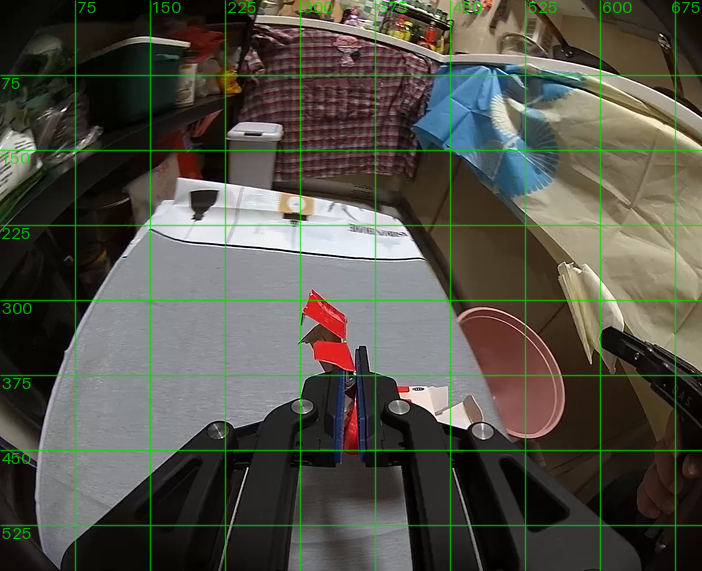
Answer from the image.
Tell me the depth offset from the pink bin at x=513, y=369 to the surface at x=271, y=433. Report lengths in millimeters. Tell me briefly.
Estimated -393 mm.
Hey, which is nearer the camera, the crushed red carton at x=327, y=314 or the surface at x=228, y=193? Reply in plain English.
The crushed red carton at x=327, y=314, by the look of it.
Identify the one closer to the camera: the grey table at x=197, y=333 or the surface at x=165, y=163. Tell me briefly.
the grey table at x=197, y=333
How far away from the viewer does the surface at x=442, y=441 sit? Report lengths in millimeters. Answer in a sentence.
I'd say 62 mm.
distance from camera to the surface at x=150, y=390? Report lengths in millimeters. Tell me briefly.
Looks like 179 mm.
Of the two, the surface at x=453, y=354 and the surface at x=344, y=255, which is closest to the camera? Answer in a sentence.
The surface at x=453, y=354 is nearer the lens.
